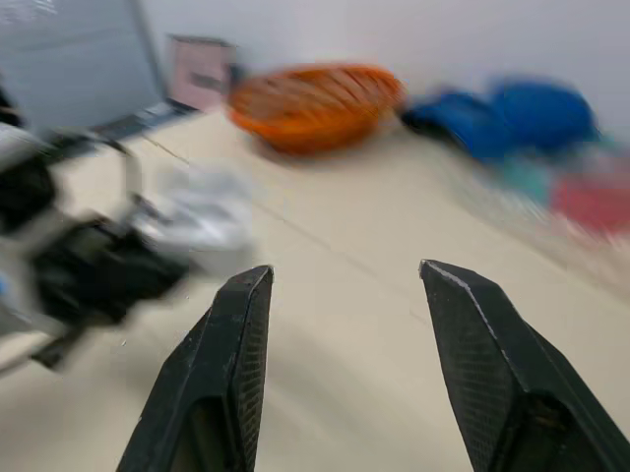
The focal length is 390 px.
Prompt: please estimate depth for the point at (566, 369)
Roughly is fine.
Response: The point at (566, 369) lies at roughly 0.06 meters from the camera.

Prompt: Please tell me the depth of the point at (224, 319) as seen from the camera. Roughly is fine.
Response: Looking through the camera, the point at (224, 319) is about 0.07 meters away.

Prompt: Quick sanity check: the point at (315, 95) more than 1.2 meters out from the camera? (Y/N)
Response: N.

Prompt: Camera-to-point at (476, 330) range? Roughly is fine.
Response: As far as I can tell, the point at (476, 330) is 0.07 meters from the camera.

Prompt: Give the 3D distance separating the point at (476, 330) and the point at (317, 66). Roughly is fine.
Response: A string stretched from the point at (476, 330) to the point at (317, 66) would measure 0.80 meters.

